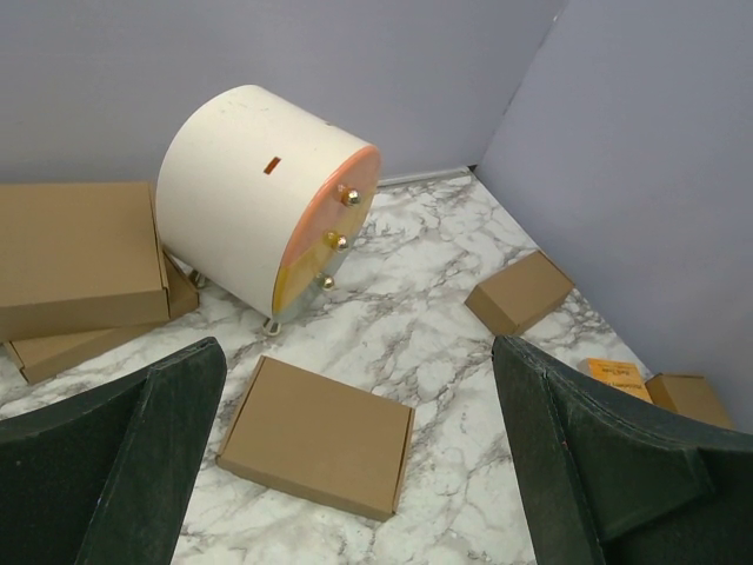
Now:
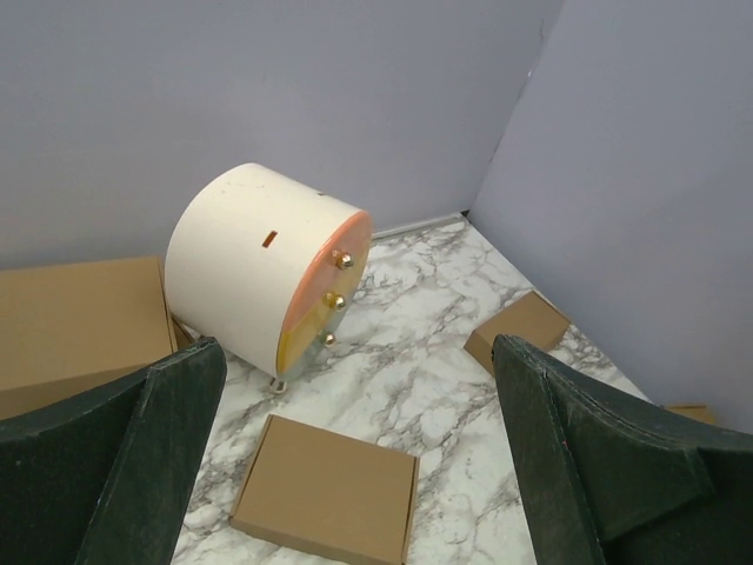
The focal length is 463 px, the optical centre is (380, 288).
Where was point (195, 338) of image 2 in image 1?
[187, 275]
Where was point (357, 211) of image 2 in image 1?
[366, 145]
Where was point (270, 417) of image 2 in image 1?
[262, 358]
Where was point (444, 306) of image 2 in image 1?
[446, 260]
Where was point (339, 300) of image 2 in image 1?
[341, 241]
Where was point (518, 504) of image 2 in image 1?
[510, 463]
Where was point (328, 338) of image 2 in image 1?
[327, 281]
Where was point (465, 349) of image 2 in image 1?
[465, 304]
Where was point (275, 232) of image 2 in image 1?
[279, 158]
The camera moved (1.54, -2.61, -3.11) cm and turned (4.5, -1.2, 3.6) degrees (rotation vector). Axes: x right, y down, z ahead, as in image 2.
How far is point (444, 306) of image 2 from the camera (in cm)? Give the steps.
Same point in image 1: (446, 260)
Lens distortion: small
Corrected for the turn = (446, 260) rotated by (-4.5, 1.2, -3.6) degrees = (455, 292)
Disparity in y = 292 − 306 = -14 px
Pixels from centre = 292 − 288 = 4 px
Depth = (focal length × move down − pixels from centre × move ahead) / disparity = (463 × (-2.61) − 4 × (-3.11)) / (-14) = (-1208.43 − (-12.44)) / (-14) = -1195.99 / (-14) = 85.4 cm
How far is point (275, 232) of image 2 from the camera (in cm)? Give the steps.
Same point in image 1: (279, 158)
Lens distortion: small
Corrected for the turn = (279, 158) rotated by (-4.5, 1.2, -3.6) degrees = (284, 203)
Disparity in y = 203 − 232 = -29 px
Pixels from centre = 203 − 288 = -85 px
Depth = (focal length × move down − pixels from centre × move ahead) / disparity = (463 × (-2.61) − (-85) × (-3.11)) / (-29) = (-1208.43 − 264.35) / (-29) = -1472.78 / (-29) = 50.8 cm
